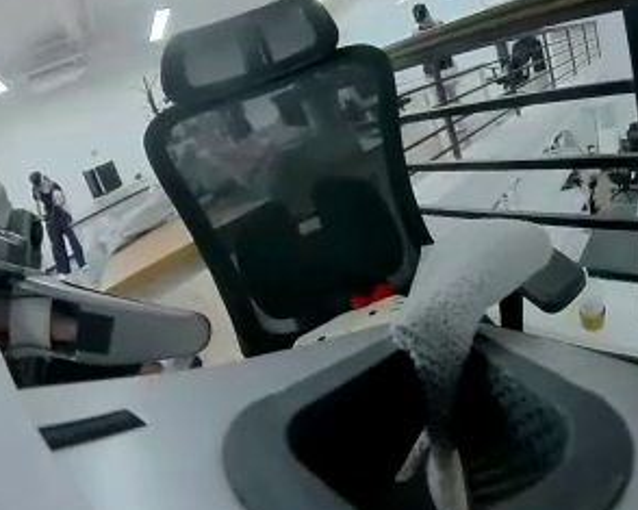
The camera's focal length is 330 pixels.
- Find the distance between the cloth at x=471, y=276 and the surface at x=498, y=176. I need it in mm. Digits only.
= 2853
- Work out which of the cloth at x=471, y=276 and the surface at x=563, y=391 is closer to the camera.
= surface at x=563, y=391
- How do the surface at x=498, y=150 and the surface at x=289, y=70 compare, which is closer to the camera?
= surface at x=289, y=70
- Which one is closer to the lens, the surface at x=196, y=146 or the surface at x=498, y=176, in this image?
= surface at x=196, y=146
- I'd like the distance from the camera to the surface at x=372, y=100. I need it in mm. Digits only.
= 603
- Is distance camera to the surface at x=300, y=166 smaller than 1000 mm?
= Yes
